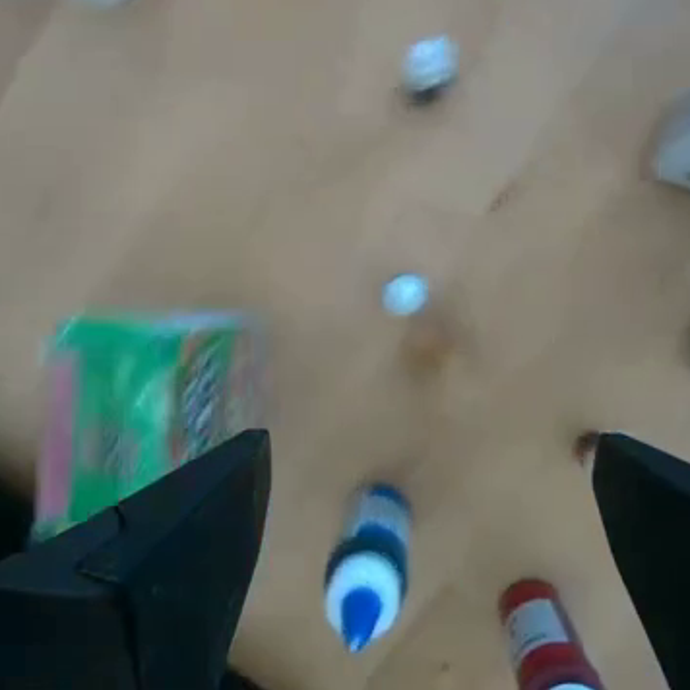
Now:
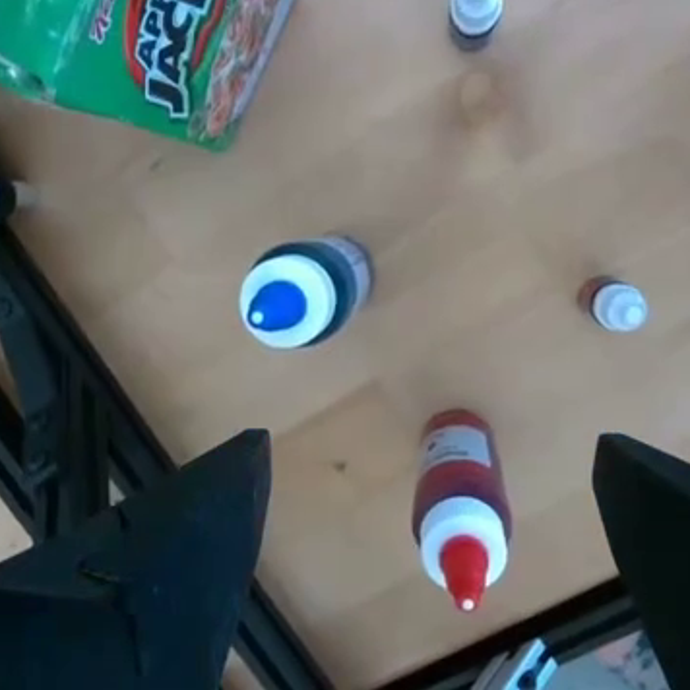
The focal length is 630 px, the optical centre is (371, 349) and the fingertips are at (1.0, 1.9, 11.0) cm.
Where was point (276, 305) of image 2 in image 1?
[360, 618]
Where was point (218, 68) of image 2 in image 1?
[232, 423]
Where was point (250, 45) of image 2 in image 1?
[246, 388]
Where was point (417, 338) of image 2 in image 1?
[463, 537]
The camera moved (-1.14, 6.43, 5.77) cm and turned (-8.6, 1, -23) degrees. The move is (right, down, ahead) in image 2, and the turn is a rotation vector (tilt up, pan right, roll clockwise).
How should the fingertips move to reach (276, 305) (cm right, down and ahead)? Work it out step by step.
In image 1: (360, 618)
Lens distortion: small
Corrected for the turn = (360, 618) rotated by (8.6, -1, 23) degrees = (269, 489)
Disparity in y = 489 - 305 = 184 px
Pixels from centre = 489 - 349 = 140 px
Depth = (focal length * move down - pixels from centre * move ahead) / disparity = (630 * 6.43 - 140 * 5.77) / 184 = (4050.9 - 807.8) / 184 = 3243.1 / 184 = 17.6 cm
Right of the camera = (x - centre x) * depth / focal length = (276 - 371) * 17.6 / 630 = -2.7 cm
Down from the camera = (y - centre y) * depth / focal length = (305 - 349) * 17.6 / 630 = -1.2 cm
Offset = (right, down, depth) - fingertips = (-2.7, -1.2, 17.6) - (1.0, 1.9, 11.0) = (-3.7, -3.1, 6.6) cm
Between the fingers? no
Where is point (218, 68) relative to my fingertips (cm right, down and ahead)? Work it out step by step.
In image 1: (232, 423)
Lens distortion: small
Corrected for the turn = (232, 423) rotated by (8.6, -1, 23) degrees = (221, 268)
Disparity in y = 268 - 68 = 200 px
Pixels from centre = 268 - 349 = -81 px
Depth = (focal length * move down - pixels from centre * move ahead) / disparity = (630 * 6.43 - (-81) * 5.77) / 200 = (4050.9 - (-467.37)) / 200 = 4518.27 / 200 = 22.6 cm
Right of the camera = (x - centre x) * depth / focal length = (218 - 371) * 22.6 / 630 = -5.5 cm
Down from the camera = (y - centre y) * depth / focal length = (68 - 349) * 22.6 / 630 = -10.1 cm
Offset = (right, down, depth) - fingertips = (-5.5, -10.1, 22.6) - (1.0, 1.9, 11.0) = (-6.5, -12.0, 11.6) cm
Between the fingers? no
